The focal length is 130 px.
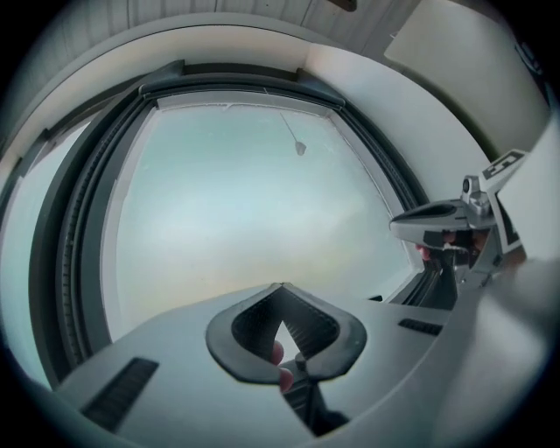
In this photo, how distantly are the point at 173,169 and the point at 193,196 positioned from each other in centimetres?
9.6

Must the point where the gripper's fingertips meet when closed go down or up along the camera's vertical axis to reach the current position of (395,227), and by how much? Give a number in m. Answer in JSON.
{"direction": "up", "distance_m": 0.046}

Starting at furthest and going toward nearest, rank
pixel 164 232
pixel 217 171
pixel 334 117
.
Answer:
pixel 334 117 → pixel 217 171 → pixel 164 232

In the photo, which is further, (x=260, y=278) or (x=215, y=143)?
(x=215, y=143)

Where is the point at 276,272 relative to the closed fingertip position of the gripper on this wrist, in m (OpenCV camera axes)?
(-0.015, 0.028, 0.096)

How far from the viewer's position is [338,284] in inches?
8.75

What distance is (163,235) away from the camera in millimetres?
177

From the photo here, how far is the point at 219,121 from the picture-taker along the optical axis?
33.3 cm

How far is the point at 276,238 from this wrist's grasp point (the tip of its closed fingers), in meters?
0.125

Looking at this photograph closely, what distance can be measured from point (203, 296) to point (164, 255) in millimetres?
91

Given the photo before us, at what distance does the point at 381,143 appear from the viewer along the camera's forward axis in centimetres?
38.4

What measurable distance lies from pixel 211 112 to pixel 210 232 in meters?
0.434

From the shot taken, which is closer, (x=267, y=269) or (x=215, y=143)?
(x=267, y=269)

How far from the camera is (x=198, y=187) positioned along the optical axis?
230mm

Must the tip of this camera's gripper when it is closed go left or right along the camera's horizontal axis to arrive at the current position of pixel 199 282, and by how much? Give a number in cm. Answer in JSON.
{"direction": "left", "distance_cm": 12.8}

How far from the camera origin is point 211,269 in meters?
0.181

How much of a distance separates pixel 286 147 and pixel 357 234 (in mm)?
303

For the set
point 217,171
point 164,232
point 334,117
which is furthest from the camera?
point 334,117

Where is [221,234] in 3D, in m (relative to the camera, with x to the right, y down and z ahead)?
(-0.097, 0.021, 0.208)

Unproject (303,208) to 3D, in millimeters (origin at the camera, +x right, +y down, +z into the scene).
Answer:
(47, -29, 274)

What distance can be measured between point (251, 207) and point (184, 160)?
20.0 cm

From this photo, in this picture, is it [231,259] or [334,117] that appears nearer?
[231,259]

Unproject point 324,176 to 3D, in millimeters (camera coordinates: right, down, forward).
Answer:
(119, -126, 340)

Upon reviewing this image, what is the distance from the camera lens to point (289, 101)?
1.406 feet

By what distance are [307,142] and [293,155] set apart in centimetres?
10.6

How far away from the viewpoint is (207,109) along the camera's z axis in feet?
1.132

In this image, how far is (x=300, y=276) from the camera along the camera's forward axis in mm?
213
